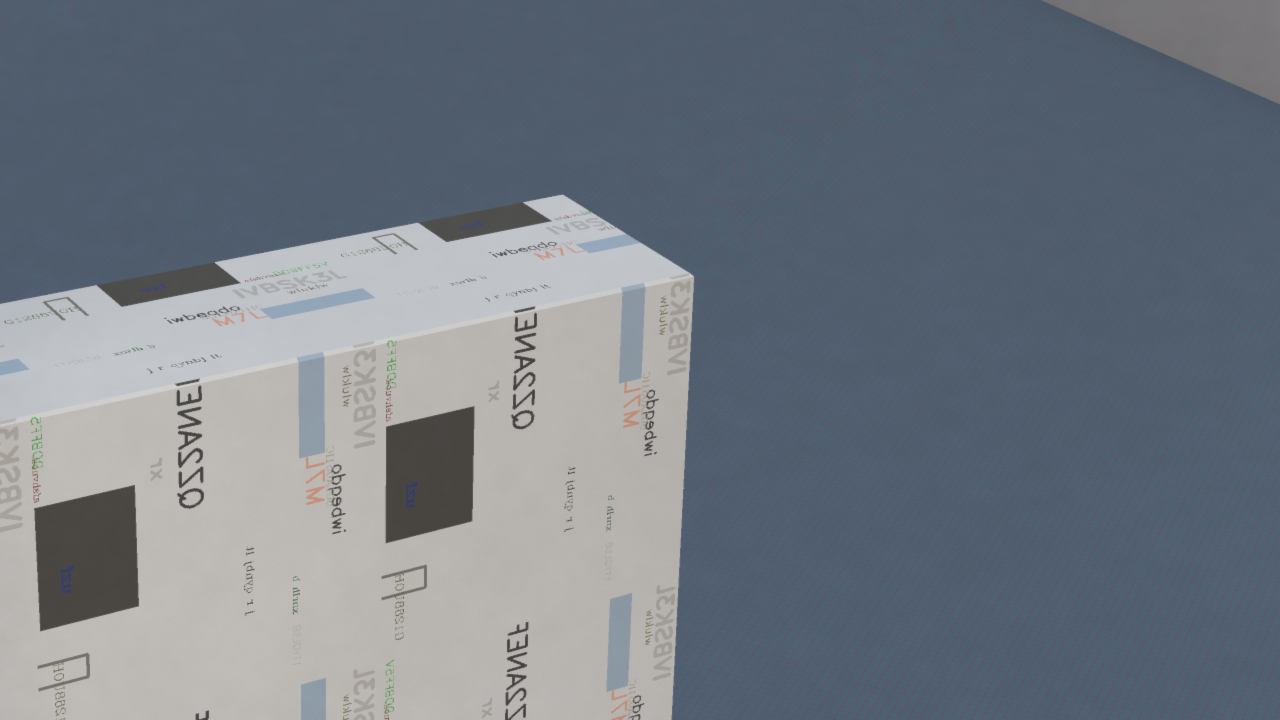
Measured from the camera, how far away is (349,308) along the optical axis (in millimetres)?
677

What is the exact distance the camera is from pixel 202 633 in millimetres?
664

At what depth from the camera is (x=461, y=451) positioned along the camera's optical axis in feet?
2.25

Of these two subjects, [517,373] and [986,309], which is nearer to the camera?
[517,373]

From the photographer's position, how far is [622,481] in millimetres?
715

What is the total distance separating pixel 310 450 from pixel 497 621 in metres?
0.07

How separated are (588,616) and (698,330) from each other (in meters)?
2.63

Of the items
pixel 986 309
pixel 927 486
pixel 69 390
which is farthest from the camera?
pixel 986 309

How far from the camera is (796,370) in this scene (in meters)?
3.26

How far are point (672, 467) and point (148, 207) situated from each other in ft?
9.74

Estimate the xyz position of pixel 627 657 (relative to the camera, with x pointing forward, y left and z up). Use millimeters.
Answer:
(738, 3, -73)

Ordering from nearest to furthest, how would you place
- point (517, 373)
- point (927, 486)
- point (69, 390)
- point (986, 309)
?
point (69, 390), point (517, 373), point (927, 486), point (986, 309)

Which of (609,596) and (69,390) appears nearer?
(69,390)

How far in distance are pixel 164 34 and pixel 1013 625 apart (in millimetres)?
1903

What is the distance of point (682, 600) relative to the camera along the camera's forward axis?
2785mm

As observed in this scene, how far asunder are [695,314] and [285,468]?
8.981 feet

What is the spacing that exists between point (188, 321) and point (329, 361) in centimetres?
3.5

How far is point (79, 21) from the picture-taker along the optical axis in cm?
425.7

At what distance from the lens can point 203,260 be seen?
3.48 metres

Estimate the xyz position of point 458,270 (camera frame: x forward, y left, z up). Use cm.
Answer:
(70.0, 4.2, 2.1)

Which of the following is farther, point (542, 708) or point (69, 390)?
point (542, 708)

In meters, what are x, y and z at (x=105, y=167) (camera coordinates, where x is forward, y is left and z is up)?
(3.739, 0.664, 0.239)

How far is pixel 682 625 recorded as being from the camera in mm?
2742
